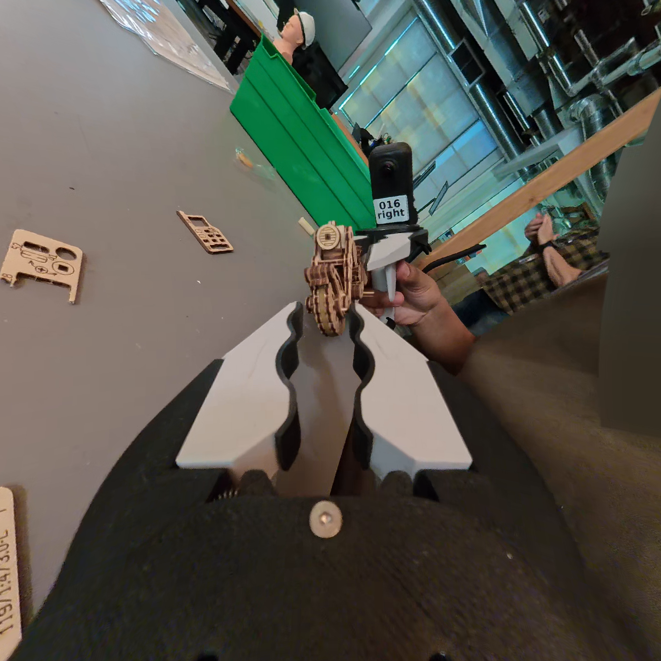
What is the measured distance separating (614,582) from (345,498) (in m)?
0.169

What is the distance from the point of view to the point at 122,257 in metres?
0.151

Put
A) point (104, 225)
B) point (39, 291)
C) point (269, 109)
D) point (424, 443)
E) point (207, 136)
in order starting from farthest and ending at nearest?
point (269, 109) > point (207, 136) > point (104, 225) > point (39, 291) > point (424, 443)

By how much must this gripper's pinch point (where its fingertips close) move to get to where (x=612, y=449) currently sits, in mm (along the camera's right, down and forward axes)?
(169, 86, 13)

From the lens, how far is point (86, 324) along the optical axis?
0.396ft

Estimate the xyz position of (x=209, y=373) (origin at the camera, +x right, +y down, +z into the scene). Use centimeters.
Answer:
(-3.8, 1.4, 8.8)

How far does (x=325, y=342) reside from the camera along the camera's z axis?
268mm

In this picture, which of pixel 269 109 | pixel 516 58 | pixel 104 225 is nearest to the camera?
pixel 104 225

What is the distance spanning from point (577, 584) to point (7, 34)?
1.170 feet

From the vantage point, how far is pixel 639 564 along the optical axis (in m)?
0.126

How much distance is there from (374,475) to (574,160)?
3.022 m

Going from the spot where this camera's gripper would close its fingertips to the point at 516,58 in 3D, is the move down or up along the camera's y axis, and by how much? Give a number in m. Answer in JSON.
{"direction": "up", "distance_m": 3.434}

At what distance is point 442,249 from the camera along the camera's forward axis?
257.5 cm

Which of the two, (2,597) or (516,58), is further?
(516,58)

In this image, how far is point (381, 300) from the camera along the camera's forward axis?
305mm

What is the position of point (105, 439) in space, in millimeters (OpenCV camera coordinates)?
(-85, 41, 105)

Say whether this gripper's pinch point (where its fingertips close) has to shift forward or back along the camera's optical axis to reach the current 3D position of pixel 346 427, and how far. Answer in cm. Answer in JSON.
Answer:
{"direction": "forward", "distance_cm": 6.8}

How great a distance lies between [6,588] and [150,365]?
0.078 m

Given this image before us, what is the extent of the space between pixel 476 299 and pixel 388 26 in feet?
19.662

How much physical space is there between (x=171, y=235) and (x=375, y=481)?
0.222m

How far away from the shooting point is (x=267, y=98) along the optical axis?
15.69 inches

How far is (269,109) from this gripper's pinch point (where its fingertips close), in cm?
40.7

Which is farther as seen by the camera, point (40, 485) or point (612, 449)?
point (612, 449)

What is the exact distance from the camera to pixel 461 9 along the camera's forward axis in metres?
3.628

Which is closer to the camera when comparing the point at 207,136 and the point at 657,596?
the point at 657,596

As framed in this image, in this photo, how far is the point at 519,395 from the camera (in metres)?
0.231

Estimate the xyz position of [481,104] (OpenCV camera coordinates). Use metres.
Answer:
(2.488, -3.719, 4.570)
